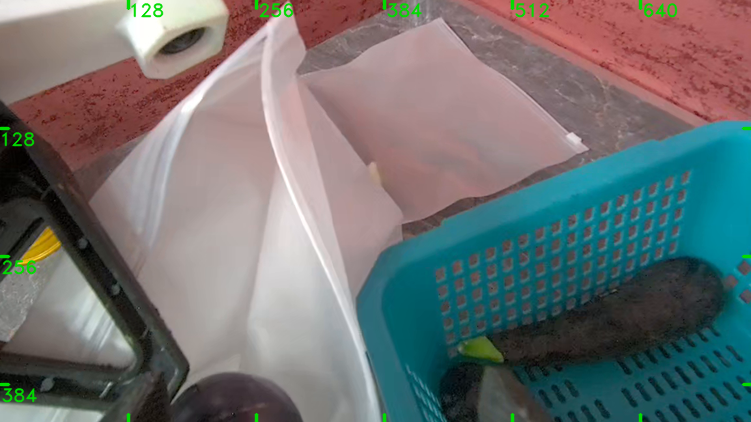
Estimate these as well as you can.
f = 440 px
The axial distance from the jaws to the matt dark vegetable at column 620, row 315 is 133 mm.
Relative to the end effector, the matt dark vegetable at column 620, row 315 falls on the right.
